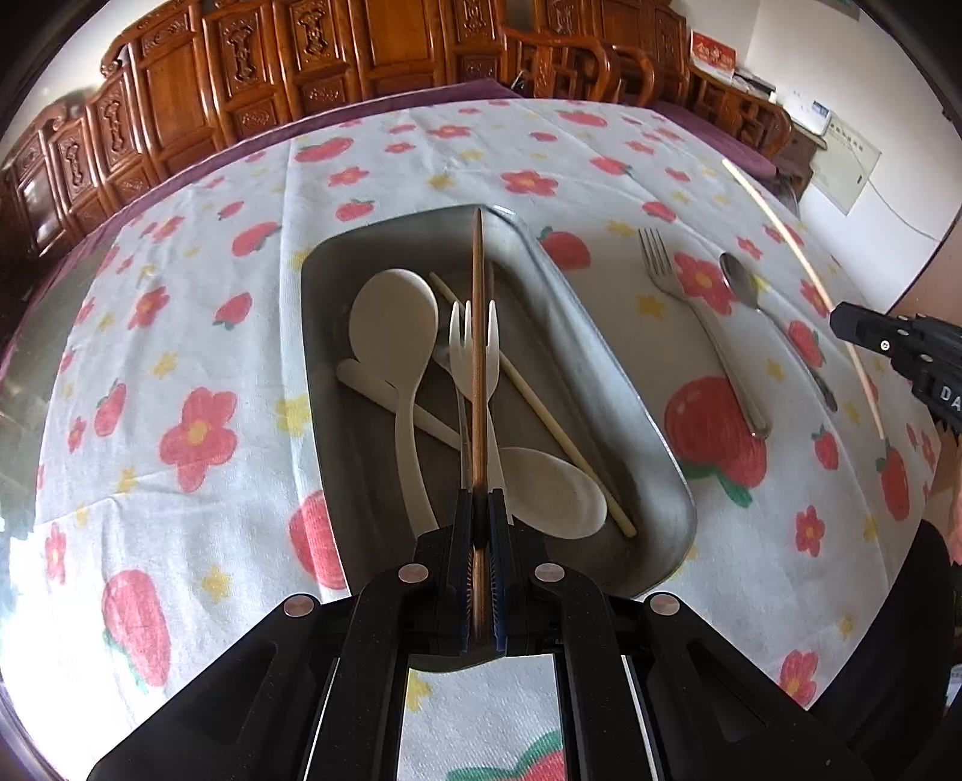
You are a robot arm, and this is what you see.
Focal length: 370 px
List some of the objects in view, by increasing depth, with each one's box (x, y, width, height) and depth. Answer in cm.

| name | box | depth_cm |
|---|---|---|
| white plastic spoon | [337, 359, 270, 180] | 15.0 |
| white plastic fork | [449, 300, 64, 223] | 17.3 |
| white plastic spoon | [349, 269, 89, 267] | 18.6 |
| gray metal tray | [302, 205, 394, 393] | 20.3 |
| silver metal spoon | [720, 252, 118, 161] | 23.9 |
| silver metal fork | [639, 229, 132, 210] | 25.0 |

